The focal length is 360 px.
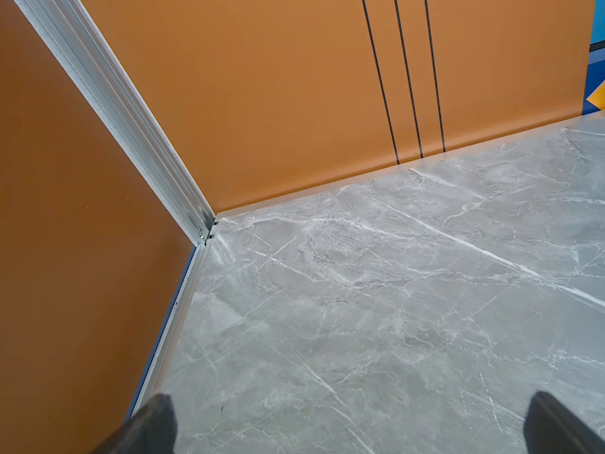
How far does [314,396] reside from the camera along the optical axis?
0.330 meters

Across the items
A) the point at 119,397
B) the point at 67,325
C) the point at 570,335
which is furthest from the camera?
the point at 119,397

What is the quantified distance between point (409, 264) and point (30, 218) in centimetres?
38.1

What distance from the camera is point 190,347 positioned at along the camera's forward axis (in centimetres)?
42.9

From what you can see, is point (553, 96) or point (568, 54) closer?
point (568, 54)

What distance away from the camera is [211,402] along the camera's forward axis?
1.213 ft

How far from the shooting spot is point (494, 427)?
0.254 meters

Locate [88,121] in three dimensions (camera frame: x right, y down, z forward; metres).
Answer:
(-0.256, -0.122, 0.482)

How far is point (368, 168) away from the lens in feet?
1.845

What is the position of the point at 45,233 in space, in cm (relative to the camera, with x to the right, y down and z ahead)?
(-25.3, 0.4, 40.7)

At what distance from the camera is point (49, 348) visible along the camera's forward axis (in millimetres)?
390

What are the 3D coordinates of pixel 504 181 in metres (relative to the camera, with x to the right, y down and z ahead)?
(0.252, -0.054, 0.415)

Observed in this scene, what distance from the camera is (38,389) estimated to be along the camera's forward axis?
37.5 cm

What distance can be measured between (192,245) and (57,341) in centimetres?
25.3

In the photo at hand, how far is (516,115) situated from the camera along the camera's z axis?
1.586 ft

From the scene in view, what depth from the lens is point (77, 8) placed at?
0.455 m

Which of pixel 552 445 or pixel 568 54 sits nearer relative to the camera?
pixel 552 445

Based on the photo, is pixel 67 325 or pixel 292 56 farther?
pixel 292 56

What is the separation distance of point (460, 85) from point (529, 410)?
468mm

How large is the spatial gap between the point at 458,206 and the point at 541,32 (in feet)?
0.788

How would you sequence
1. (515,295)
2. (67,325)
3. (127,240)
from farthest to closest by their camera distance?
(127,240), (67,325), (515,295)

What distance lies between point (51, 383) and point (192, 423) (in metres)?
0.138

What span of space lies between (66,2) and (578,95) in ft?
2.172
